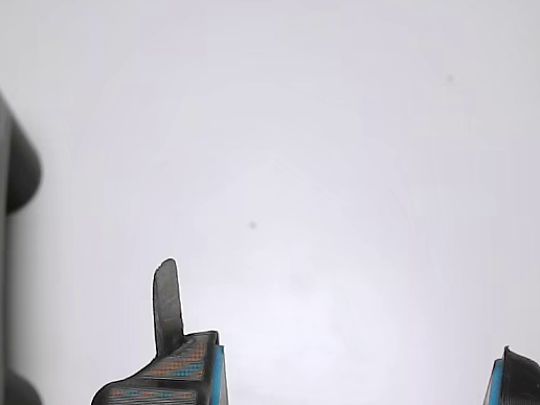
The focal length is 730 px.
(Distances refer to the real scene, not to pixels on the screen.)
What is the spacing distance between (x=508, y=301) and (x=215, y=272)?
124 mm

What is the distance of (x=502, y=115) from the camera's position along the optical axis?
1.070 ft

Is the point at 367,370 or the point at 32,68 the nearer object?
the point at 367,370

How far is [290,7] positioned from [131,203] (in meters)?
0.132

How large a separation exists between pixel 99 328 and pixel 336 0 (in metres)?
0.203

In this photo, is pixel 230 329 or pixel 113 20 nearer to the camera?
pixel 230 329

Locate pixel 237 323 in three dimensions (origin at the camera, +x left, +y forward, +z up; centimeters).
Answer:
(1.3, 29.0, -4.9)

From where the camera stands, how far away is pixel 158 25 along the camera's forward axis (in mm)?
363

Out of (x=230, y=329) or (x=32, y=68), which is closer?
(x=230, y=329)

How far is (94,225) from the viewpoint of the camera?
314 mm

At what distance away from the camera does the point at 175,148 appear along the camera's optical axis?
0.329 m

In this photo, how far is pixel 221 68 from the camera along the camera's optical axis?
347 millimetres

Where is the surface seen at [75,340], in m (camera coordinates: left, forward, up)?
(0.082, 0.291, -0.058)

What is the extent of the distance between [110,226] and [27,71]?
10.9 centimetres

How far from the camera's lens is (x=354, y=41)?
35.0 cm

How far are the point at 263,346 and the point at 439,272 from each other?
79mm

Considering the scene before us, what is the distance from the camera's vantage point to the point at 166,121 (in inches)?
13.21

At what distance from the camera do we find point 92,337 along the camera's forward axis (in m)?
0.291

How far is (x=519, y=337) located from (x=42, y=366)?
0.201m

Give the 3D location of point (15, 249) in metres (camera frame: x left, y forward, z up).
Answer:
(0.117, 0.311, -0.021)

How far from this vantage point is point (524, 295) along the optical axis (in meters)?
0.286
